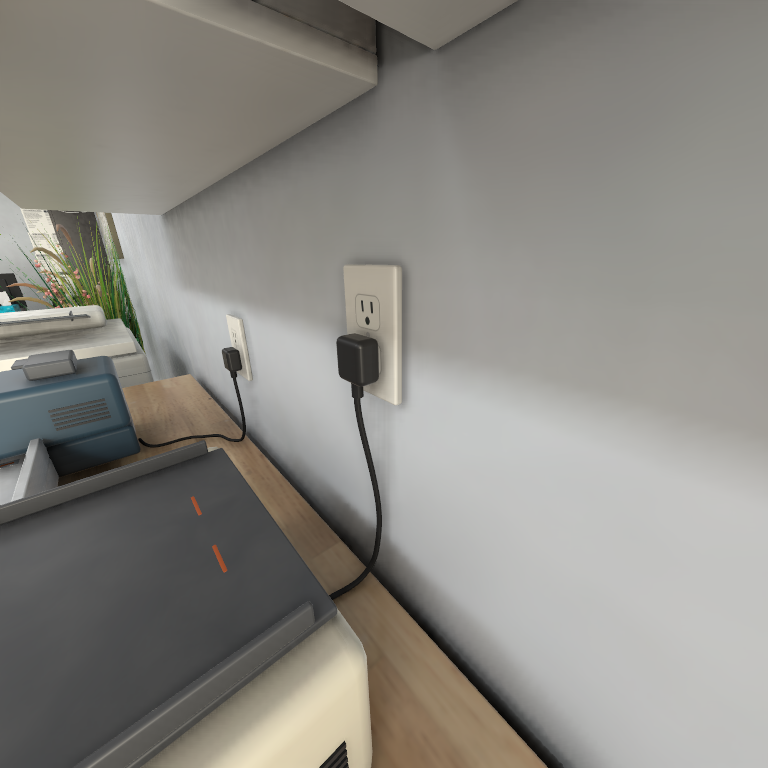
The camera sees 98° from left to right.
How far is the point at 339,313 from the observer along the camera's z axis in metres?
0.33

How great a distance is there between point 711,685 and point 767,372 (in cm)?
15.6

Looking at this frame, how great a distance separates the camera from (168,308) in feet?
3.87

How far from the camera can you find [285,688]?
0.17 m

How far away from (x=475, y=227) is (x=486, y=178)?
25 millimetres

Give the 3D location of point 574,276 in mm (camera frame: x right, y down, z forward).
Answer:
(93, -52, 161)

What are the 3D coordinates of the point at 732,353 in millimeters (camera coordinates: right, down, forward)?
(133, -12, 126)

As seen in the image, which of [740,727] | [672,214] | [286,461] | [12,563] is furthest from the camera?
[286,461]

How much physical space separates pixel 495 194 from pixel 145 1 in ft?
0.59

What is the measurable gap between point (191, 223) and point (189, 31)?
597 mm

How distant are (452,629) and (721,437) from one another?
0.29 meters

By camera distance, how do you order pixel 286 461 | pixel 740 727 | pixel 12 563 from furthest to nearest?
pixel 286 461, pixel 12 563, pixel 740 727

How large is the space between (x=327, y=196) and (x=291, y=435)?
0.35 metres

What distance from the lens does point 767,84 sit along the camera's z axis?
0.345 feet

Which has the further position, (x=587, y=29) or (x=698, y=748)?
(x=698, y=748)

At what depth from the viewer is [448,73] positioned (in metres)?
0.18

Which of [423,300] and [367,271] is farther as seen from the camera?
[367,271]

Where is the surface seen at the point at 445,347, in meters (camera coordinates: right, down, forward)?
(0.044, -0.026, 0.235)

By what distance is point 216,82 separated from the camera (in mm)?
214

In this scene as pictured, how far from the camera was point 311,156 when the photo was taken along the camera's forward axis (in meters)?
0.30

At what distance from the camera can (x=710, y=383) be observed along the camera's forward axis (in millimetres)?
133

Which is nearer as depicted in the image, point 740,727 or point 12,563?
point 740,727

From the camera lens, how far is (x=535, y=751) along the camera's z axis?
0.882 ft
